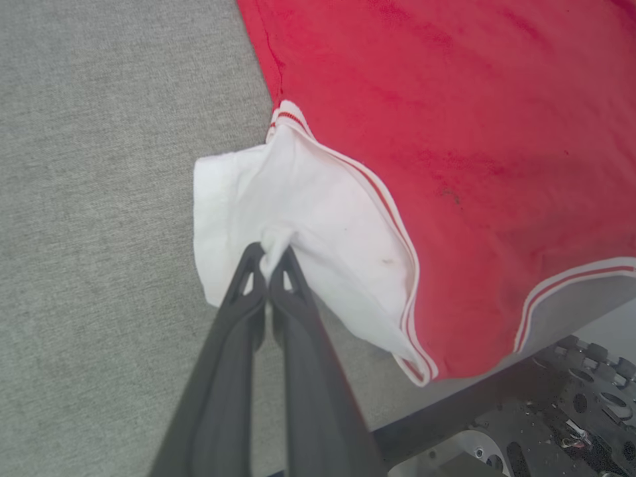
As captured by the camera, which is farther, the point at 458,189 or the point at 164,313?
the point at 458,189

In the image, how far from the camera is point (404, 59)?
20.0cm

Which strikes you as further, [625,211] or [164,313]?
[625,211]

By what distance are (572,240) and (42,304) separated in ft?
1.021

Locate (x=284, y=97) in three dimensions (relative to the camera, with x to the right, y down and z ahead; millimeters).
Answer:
(-18, -79, 177)

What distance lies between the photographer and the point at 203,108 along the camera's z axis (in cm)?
16.7

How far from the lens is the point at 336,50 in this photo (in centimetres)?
19.0

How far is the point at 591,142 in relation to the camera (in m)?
0.238

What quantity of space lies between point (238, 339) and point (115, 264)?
11.4 cm

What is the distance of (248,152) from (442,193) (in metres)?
0.116

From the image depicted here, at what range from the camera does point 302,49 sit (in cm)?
18.4

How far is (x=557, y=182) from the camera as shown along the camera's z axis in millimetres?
225

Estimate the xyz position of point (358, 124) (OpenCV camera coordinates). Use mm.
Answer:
(24, -66, 189)

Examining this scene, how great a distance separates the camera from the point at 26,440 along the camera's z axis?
5.18 inches

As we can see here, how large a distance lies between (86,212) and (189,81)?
0.087m

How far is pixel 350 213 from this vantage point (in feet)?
0.588

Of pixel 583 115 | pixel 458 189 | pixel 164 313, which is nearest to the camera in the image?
pixel 164 313

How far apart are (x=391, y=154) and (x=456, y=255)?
69mm

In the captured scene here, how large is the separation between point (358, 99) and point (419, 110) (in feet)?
0.127

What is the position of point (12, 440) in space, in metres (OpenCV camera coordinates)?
(-0.139, 0.093, 0.130)

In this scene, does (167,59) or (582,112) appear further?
(582,112)

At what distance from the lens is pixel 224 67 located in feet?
0.567

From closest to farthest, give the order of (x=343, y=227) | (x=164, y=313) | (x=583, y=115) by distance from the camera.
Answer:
(x=164, y=313), (x=343, y=227), (x=583, y=115)
